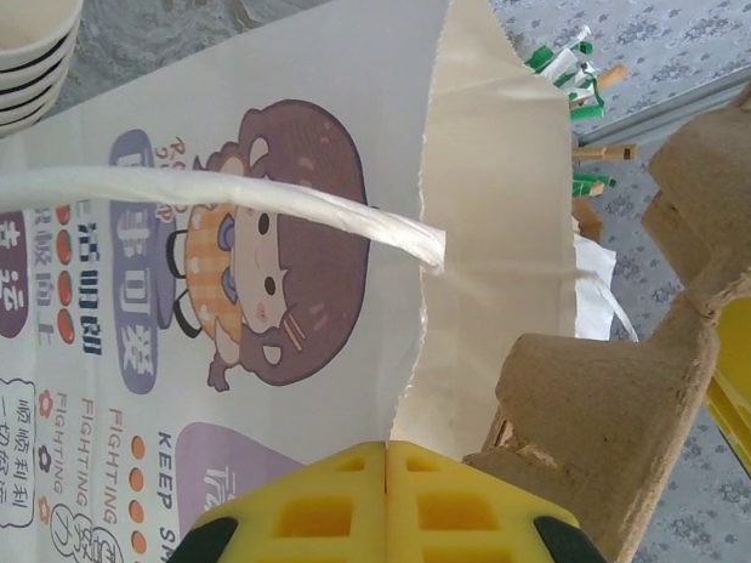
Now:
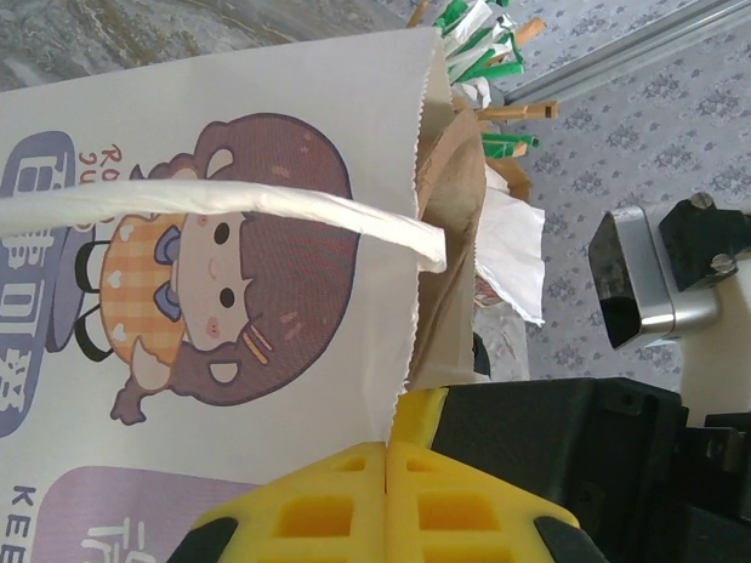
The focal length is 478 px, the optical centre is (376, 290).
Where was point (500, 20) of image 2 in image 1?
[584, 66]
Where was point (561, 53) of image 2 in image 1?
[640, 98]
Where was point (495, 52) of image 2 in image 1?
[577, 96]
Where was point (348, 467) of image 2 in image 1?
on the gripper
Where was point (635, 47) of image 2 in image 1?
[719, 94]
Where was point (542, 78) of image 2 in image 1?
[619, 121]
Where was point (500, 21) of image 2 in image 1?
[583, 67]
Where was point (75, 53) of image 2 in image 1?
hidden
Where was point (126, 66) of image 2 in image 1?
hidden
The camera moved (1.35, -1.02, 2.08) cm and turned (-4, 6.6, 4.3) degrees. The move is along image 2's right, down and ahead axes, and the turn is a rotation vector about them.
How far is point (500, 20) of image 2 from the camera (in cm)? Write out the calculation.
Same point in image 1: (584, 66)
Lens distortion: small
Corrected for the turn = (584, 66) rotated by (4, -6.6, -4.3) degrees = (509, 21)
Parallax in x = 509 − 500 = 9 px, too small to triangulate
Estimated depth ≈ 37.8 cm
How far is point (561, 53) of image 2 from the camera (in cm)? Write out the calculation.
Same point in image 1: (640, 98)
Lens distortion: small
Corrected for the turn = (640, 98) rotated by (4, -6.6, -4.3) degrees = (563, 53)
Parallax in x = 563 − 561 = 2 px, too small to triangulate
Estimated depth ≈ 78.4 cm
